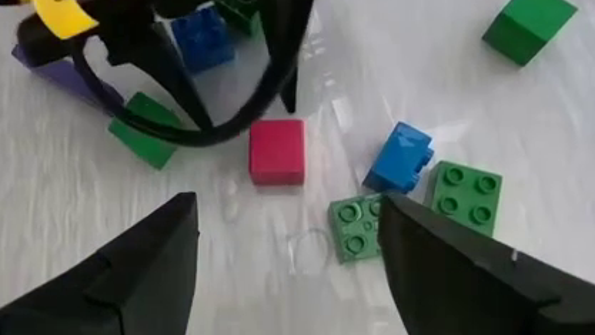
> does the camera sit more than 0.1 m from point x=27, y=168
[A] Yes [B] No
A
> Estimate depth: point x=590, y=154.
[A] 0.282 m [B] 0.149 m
A
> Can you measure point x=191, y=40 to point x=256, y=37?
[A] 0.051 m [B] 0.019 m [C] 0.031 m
A
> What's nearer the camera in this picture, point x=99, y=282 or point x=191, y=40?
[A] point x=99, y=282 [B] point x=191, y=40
A
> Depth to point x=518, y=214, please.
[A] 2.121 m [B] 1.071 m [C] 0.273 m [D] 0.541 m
C
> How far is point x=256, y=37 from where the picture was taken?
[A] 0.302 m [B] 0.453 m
A
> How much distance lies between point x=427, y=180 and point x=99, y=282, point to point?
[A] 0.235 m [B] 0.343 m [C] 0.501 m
A
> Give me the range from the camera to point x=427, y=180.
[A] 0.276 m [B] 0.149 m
A
